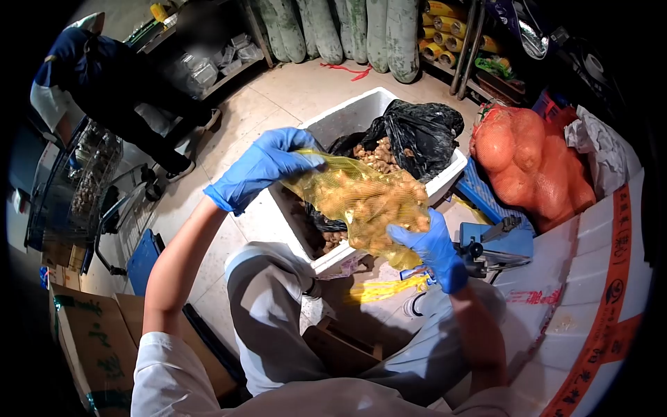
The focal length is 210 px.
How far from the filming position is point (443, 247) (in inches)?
9.67

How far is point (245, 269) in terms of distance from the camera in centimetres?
35.7

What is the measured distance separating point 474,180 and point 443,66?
2.577ft

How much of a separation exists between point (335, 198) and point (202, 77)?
1477mm

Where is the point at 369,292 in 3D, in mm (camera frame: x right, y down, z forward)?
(139, 295, 752)

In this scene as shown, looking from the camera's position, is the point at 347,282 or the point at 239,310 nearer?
the point at 239,310

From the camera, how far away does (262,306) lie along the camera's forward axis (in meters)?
0.345

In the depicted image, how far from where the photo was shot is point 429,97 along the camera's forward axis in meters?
1.084

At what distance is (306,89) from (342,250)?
116.8 cm

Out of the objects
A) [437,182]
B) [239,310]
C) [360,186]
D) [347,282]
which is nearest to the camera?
[360,186]

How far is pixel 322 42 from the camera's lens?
3.647ft

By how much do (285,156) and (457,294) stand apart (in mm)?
286

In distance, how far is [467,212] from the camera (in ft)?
2.583

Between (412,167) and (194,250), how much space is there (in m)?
0.712

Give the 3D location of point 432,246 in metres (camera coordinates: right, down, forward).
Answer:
(0.124, 0.041, 0.243)

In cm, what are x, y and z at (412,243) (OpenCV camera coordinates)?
(9.7, 3.6, 24.2)

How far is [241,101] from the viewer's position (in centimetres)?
125.8

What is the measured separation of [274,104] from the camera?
3.945ft

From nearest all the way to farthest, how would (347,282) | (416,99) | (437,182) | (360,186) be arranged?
(360,186), (437,182), (347,282), (416,99)

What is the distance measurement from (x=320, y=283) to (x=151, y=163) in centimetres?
162.1

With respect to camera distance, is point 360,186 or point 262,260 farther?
point 262,260

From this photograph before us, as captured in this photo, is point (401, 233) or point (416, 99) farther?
point (416, 99)

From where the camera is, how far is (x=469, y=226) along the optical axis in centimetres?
52.0
